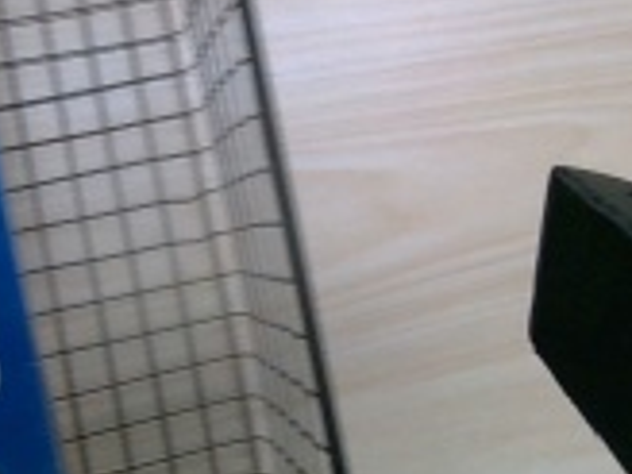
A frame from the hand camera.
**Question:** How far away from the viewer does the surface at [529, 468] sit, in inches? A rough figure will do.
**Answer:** From the viewpoint of this photo, the surface at [529, 468] is 12 inches away.

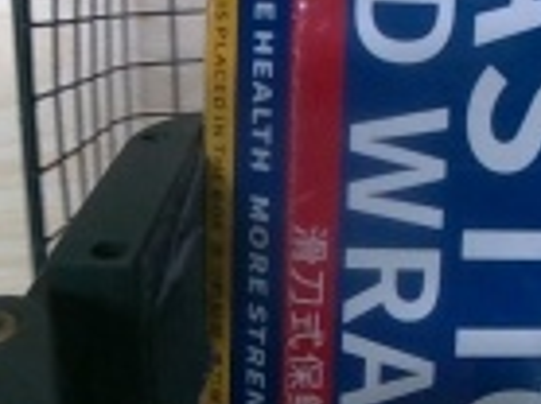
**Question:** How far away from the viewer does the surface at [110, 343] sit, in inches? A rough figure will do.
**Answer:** From the viewpoint of this photo, the surface at [110, 343] is 3 inches away.

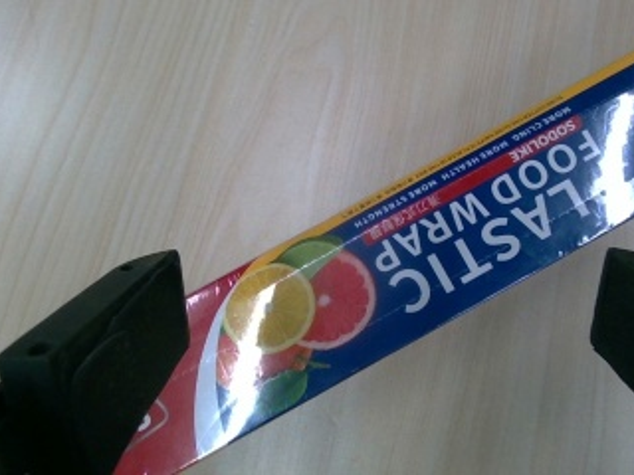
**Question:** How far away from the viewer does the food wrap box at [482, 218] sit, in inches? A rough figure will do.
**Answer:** From the viewpoint of this photo, the food wrap box at [482, 218] is 6 inches away.

